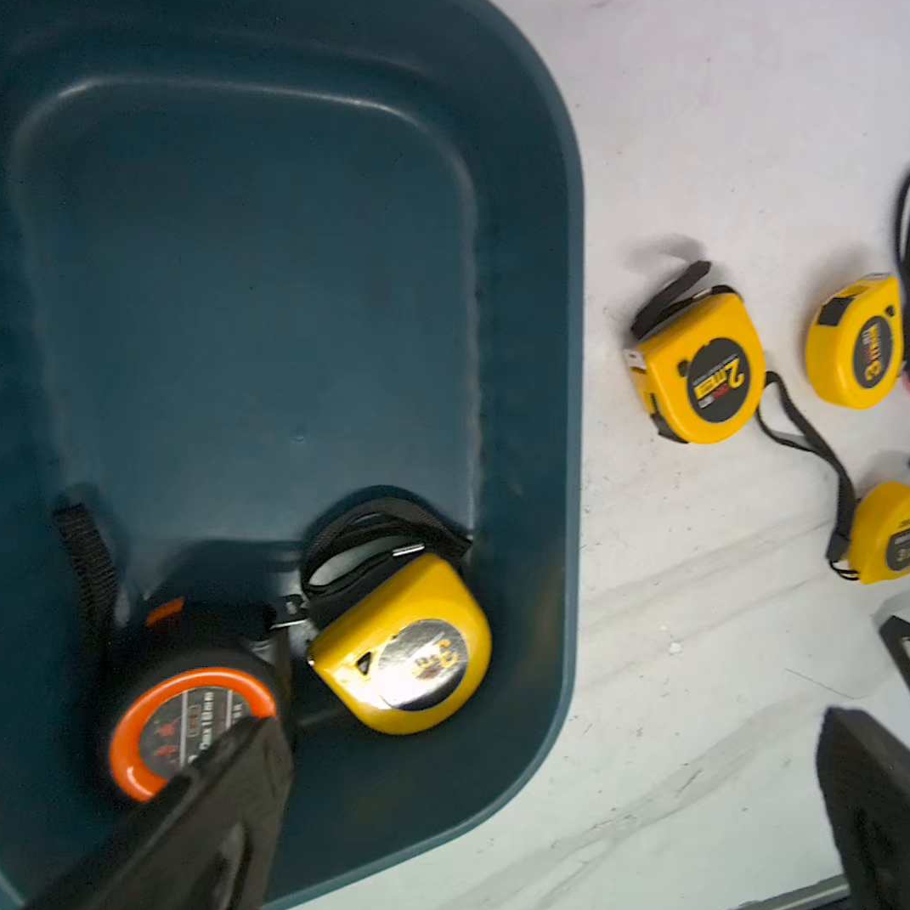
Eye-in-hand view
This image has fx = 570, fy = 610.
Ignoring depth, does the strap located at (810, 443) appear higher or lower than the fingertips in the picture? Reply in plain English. In the picture, the strap located at (810, 443) appears higher than the fingertips.
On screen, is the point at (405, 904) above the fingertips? No.
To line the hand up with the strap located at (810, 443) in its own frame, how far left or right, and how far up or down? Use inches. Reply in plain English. You'd move 6.3 inches right and 2.9 inches down.
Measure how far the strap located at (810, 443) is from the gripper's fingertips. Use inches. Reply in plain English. 11.1 inches, roughly.
